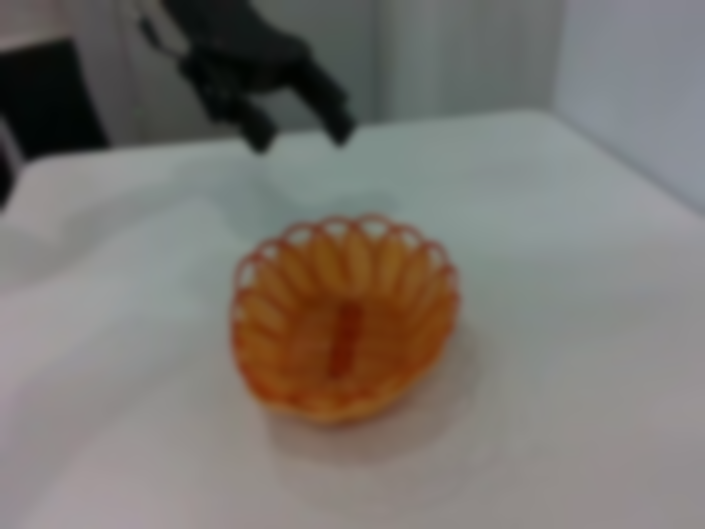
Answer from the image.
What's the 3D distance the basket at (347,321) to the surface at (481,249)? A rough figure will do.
15 centimeters
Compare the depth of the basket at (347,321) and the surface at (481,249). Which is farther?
The surface at (481,249)
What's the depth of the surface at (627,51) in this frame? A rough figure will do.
69 centimeters
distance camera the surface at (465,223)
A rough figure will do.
59 centimeters
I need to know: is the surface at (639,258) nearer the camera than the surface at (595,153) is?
Yep
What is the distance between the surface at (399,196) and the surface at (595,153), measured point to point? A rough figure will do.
25 centimeters
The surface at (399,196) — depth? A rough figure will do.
64 centimeters
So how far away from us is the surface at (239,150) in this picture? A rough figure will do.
73 centimeters
